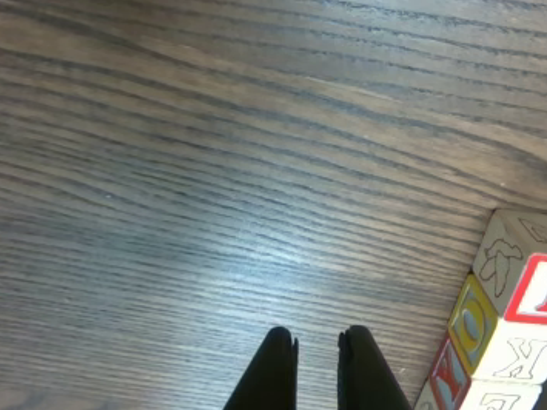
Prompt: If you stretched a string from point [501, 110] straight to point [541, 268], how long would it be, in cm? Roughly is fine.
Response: Approx. 6cm.

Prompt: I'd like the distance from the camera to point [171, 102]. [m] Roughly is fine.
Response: Approx. 0.16m.

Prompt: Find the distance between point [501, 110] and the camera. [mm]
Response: Approx. 166mm.

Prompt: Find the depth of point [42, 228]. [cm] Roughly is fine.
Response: Approx. 19cm.

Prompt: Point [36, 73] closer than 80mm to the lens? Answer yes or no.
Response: No.

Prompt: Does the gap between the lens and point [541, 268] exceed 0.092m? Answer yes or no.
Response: Yes.

